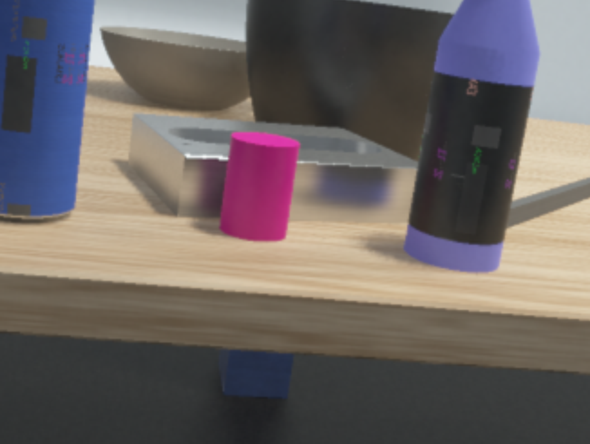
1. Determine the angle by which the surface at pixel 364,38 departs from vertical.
5 deg
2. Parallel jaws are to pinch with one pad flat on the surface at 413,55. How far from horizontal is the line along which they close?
6 deg
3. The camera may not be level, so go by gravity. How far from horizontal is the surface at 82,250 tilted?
0 deg
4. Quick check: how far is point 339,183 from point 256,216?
7.8 cm
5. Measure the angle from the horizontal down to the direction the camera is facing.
15 deg
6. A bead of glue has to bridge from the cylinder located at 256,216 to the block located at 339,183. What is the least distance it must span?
0.5 cm
